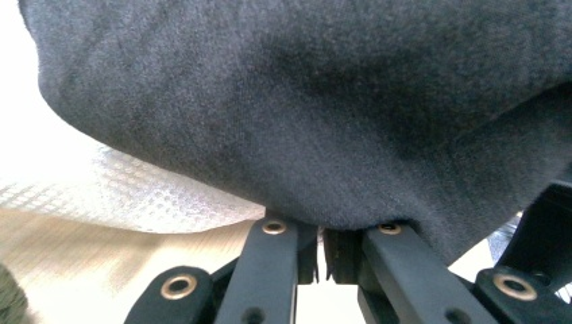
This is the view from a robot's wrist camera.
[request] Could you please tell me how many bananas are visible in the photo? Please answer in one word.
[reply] Zero
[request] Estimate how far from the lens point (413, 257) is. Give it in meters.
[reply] ~0.061 metres
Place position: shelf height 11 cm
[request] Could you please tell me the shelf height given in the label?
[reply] It is 11 cm.
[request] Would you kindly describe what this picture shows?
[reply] A close-up view shows a black gripper at a piece of dark fabric, with a white textured material and a pale wood-like surface behind it.
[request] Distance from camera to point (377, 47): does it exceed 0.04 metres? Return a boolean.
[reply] true
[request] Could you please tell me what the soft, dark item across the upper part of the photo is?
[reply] It is a piece of dark fabric, possibly a garment.
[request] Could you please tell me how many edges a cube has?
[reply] A cube has twelve edges.
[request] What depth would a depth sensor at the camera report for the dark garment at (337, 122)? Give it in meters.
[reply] ~0.069 metres
